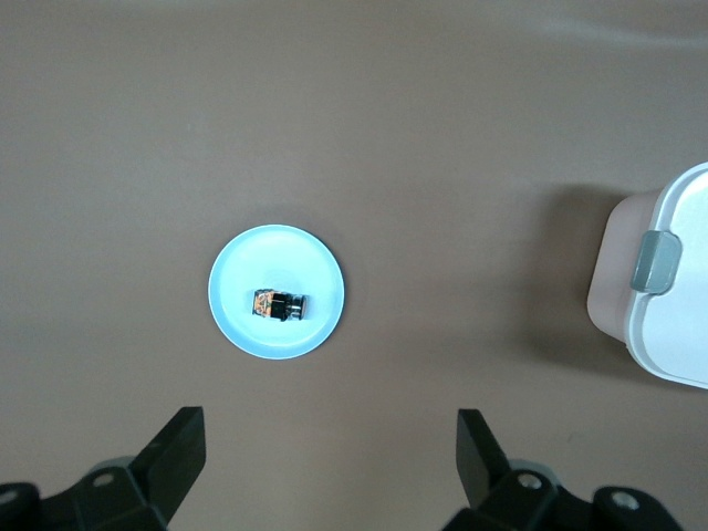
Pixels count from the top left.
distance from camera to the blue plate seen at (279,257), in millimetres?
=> 594
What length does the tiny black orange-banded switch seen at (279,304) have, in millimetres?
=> 70
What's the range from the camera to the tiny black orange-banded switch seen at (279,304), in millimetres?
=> 573
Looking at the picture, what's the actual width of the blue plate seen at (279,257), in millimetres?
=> 187
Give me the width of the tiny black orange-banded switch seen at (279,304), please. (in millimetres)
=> 35
